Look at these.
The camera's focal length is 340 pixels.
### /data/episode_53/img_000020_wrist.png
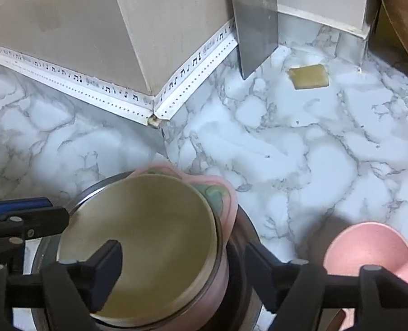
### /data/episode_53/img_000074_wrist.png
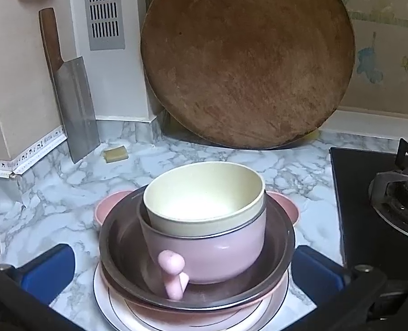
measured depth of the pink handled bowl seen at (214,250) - 0.270 m
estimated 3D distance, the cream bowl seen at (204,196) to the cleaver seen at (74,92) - 0.388 m
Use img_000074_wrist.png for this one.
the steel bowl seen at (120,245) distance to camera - 0.317 m
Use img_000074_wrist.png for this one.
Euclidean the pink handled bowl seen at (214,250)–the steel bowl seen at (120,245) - 0.103 m
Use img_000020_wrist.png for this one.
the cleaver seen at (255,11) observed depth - 0.367 m
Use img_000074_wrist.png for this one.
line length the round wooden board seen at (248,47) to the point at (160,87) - 0.181 m
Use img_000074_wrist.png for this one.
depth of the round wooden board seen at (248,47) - 0.547 m
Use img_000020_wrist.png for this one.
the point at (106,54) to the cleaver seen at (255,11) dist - 0.185 m
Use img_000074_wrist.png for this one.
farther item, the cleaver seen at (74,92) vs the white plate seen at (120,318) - The cleaver
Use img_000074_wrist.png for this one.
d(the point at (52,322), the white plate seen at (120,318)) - 0.262 m
